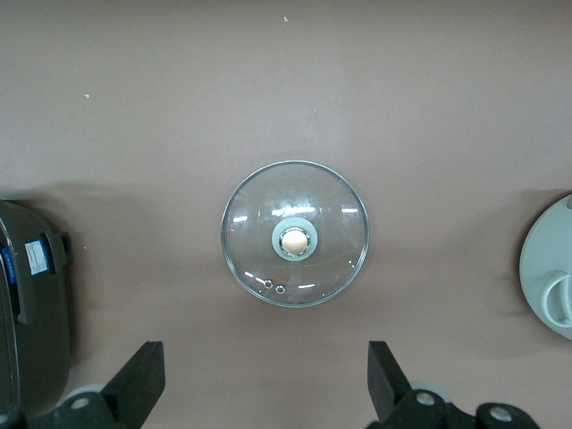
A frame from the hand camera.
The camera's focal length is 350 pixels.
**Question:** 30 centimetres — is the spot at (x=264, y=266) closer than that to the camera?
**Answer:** nope

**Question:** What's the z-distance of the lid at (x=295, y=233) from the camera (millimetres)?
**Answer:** 546 millimetres

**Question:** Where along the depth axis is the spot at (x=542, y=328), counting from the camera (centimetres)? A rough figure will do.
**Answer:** 58 centimetres

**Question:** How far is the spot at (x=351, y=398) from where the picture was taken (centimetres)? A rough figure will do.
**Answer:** 60 centimetres

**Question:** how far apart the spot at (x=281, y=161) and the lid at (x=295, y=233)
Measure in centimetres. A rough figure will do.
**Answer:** 12 centimetres

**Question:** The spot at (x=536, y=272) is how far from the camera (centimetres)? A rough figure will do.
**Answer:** 51 centimetres

